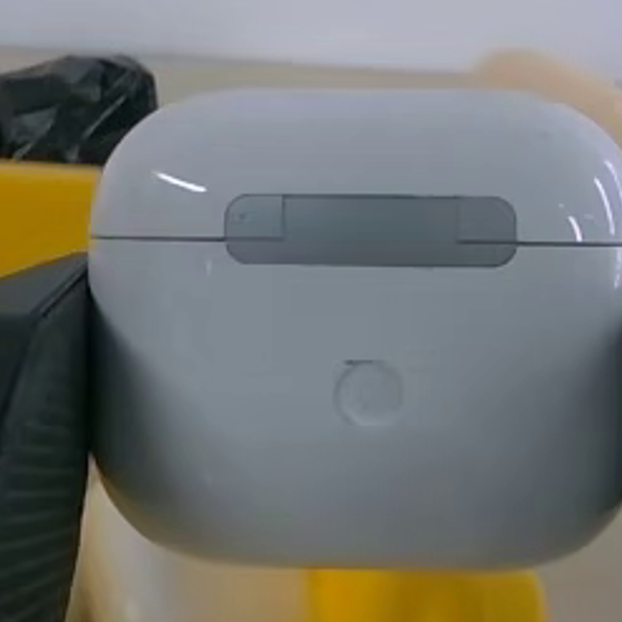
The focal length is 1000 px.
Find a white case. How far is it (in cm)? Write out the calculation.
Pixel: (368, 293)
Opposite edges: (368, 91), (368, 565)
Span in the image = 565 - 91 = 474 px
Actual span ≈ 4.2 cm
Depth = focal length * actual span / span in the image = 1000 * 4.2 / 474 = 8.9 cm
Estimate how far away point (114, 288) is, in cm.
8.9
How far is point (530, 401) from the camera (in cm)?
8.6
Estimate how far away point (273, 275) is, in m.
0.09
